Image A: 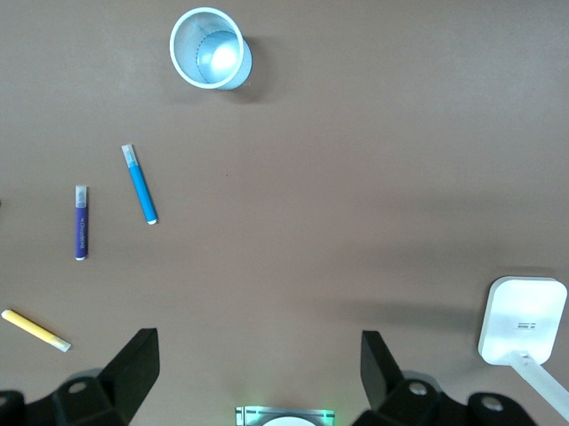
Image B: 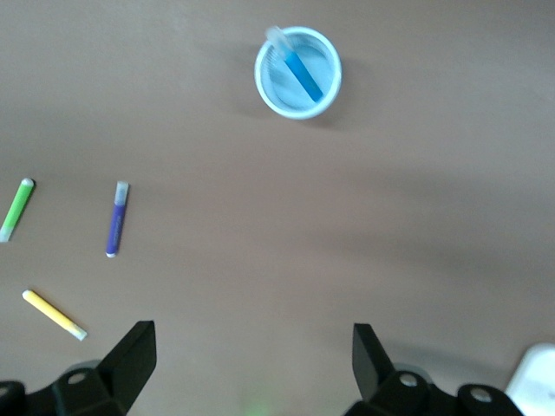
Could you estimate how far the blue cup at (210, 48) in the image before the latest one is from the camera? 492mm.
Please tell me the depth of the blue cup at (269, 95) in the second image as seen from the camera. 386mm.
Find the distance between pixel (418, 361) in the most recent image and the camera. 575mm.
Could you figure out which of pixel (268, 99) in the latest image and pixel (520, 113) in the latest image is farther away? Pixel (520, 113) in the latest image.
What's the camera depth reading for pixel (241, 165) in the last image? 493mm.
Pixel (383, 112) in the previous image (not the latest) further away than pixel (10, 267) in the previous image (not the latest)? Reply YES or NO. NO.
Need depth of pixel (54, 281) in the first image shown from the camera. 617mm.
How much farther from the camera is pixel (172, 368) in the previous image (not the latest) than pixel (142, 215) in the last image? 122mm.
